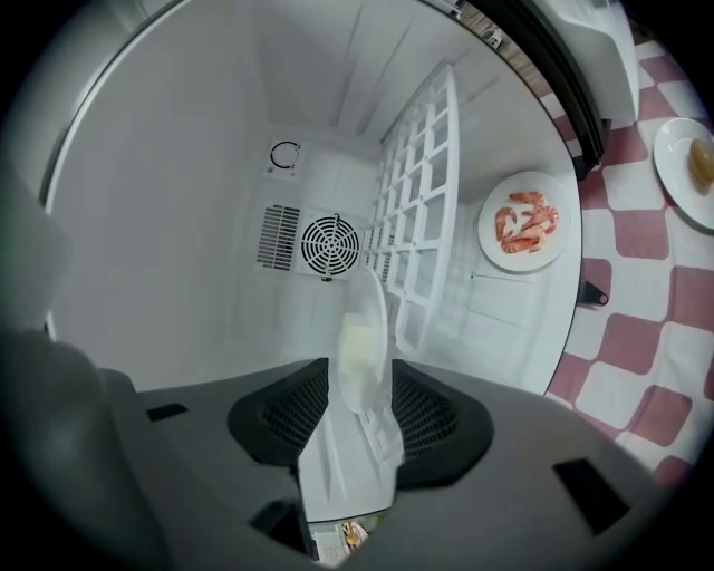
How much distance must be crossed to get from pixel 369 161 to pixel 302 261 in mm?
185

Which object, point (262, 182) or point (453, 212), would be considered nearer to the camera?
point (453, 212)

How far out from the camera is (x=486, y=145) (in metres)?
0.16

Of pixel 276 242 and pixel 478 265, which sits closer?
pixel 276 242

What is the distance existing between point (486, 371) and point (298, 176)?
0.41m

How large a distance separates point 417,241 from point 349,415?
0.603ft

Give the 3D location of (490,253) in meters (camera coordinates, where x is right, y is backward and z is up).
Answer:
(0.215, -0.231, 0.045)

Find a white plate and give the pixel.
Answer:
(363, 318)

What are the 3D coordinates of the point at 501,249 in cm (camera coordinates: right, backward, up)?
(22.2, -21.3, 5.0)

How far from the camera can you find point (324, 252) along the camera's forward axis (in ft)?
0.73

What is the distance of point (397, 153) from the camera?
163mm

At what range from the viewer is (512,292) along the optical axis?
20.0 centimetres

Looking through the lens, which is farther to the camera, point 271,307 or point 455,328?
point 455,328

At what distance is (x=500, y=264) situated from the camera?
213mm

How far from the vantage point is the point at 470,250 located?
285 mm

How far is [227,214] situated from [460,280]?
38.1cm

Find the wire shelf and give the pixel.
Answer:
(430, 191)

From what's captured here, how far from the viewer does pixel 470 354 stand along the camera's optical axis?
9.89 inches

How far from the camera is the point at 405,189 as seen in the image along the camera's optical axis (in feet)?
0.45
